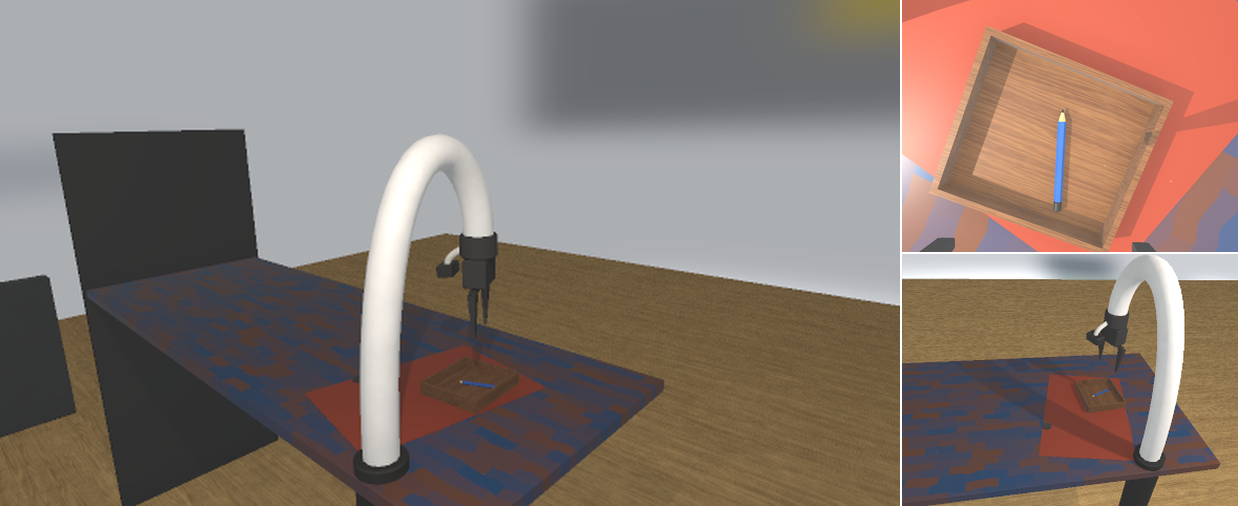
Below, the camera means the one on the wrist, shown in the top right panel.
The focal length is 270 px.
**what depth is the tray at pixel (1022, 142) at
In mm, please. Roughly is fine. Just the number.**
239

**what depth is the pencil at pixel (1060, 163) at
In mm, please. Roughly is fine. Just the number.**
234

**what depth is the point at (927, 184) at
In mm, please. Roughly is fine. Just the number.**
246

